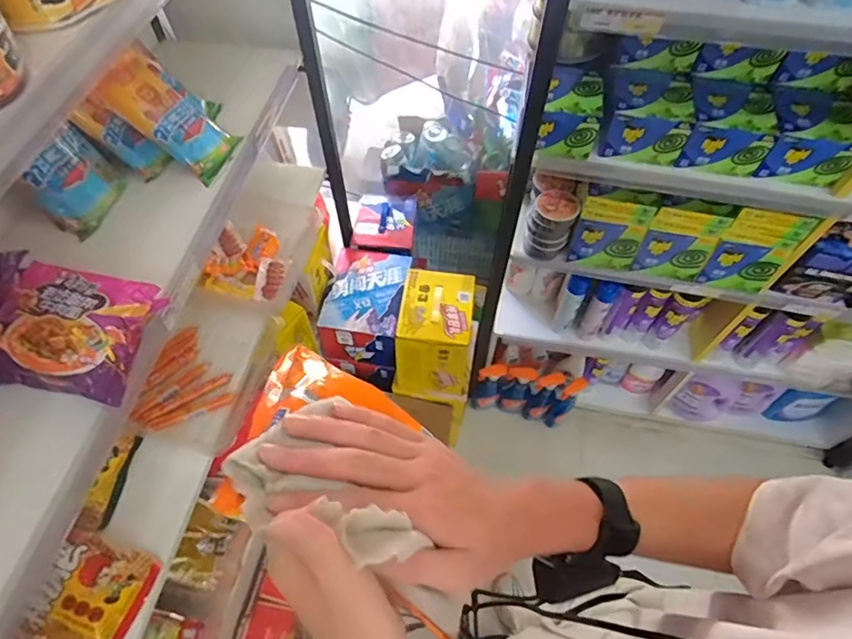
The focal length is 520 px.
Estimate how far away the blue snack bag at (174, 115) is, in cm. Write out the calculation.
Edge pixels: (109, 68), (228, 158)
True size ~ 24.1 cm
Size in pixels = sqrt((228 - 109)**2 + (158 - 68)**2) = 149 px
Depth = focal length * true size / size in pixels = 520 * 24.1 / 149 = 84.1 cm
